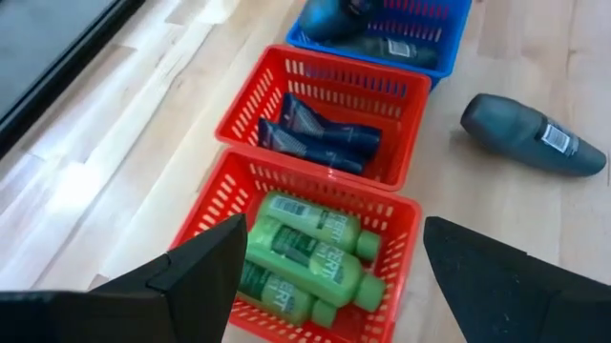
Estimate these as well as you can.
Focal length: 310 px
Input: Estimate how far from the lens pixel (392, 216) is. Measure in mm.
Output: 238
Input: what is distance of pixel (374, 130) to the camera
Measure in mm.
Output: 289
Input: how much deeper in the frame is pixel (268, 97) than pixel (449, 248)
Measure in mm.
Output: 223
